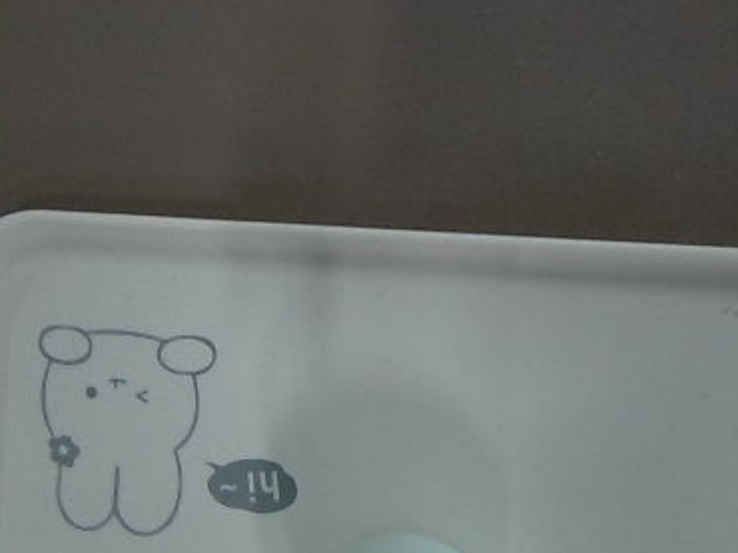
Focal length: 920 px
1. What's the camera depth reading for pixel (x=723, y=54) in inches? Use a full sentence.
In this image, the depth of pixel (x=723, y=54) is roughly 10.4 in.
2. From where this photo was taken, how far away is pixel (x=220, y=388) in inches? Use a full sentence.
Measured from the camera, pixel (x=220, y=388) is 11.6 in away.
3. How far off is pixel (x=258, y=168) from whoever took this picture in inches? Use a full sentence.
Pixel (x=258, y=168) sits 11.5 in from the camera.
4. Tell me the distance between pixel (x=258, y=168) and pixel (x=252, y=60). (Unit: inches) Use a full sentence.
The distance from pixel (x=258, y=168) to pixel (x=252, y=60) is 1.4 in.
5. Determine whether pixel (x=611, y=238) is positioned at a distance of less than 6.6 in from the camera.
No.
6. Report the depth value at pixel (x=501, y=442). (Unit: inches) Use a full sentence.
From where the picture was taken, pixel (x=501, y=442) is about 10.9 in away.
